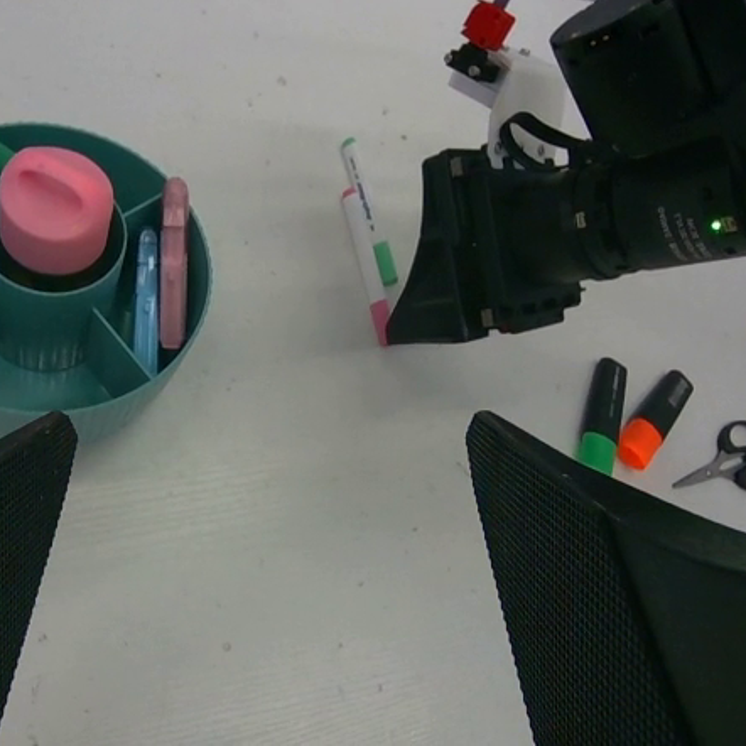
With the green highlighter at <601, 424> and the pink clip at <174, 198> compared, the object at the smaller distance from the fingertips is the pink clip.
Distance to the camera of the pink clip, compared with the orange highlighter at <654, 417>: closer.
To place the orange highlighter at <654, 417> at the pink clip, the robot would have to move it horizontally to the left in the image.
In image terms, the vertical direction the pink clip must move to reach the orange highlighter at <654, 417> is down.
